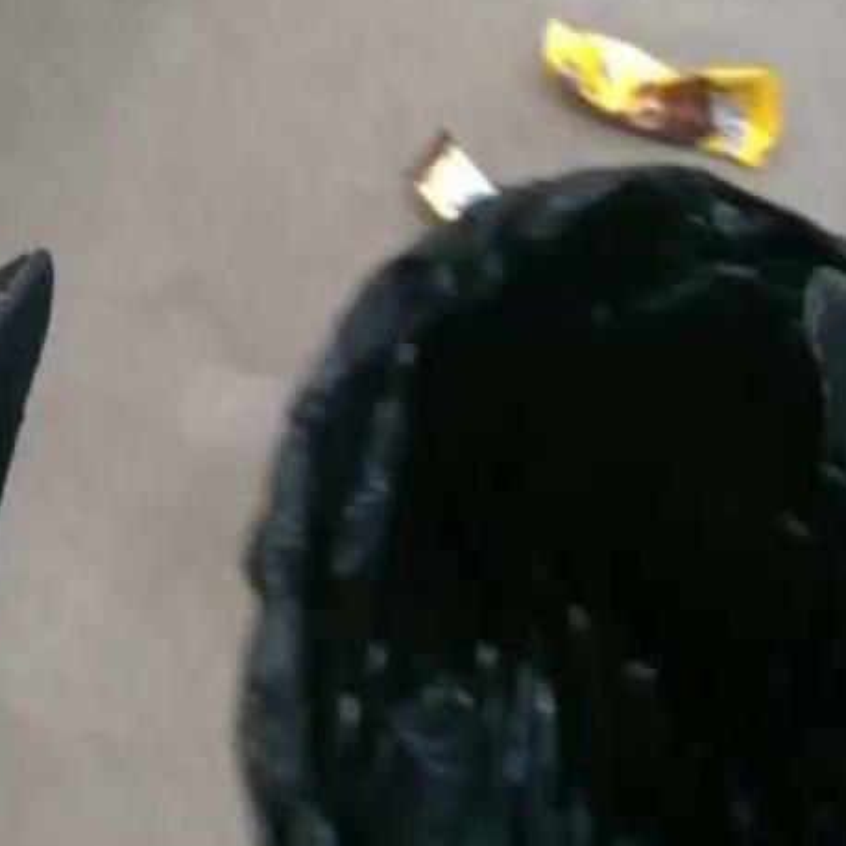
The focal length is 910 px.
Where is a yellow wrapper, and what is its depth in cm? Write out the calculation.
Pixel: (665, 91)
Edge pixels: (543, 68), (782, 123)
Apparent span = √((782 - 543)² + (123 - 68)²) = 245 px
Physical span ≈ 18.3 cm
Distance = focal length × physical span / apparent span = 910 × 18.3 / 245 = 68.0 cm
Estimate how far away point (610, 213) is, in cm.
31.7
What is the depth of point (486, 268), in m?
0.307
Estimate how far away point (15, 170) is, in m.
0.653
